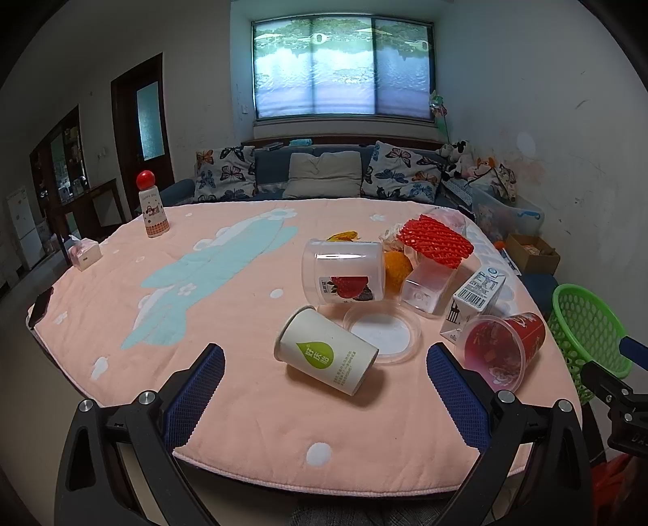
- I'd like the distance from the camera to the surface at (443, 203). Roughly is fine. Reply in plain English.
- Close to 1646 millimeters.
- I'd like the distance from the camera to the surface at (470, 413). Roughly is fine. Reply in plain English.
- Close to 66 millimeters.
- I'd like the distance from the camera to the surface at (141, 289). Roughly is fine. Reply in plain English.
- Close to 384 millimeters.
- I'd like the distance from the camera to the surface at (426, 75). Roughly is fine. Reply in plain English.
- Close to 1929 millimeters.
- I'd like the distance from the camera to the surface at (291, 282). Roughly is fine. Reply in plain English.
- Close to 392 millimeters.
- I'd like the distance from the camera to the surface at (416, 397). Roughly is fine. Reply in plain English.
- Close to 218 millimeters.
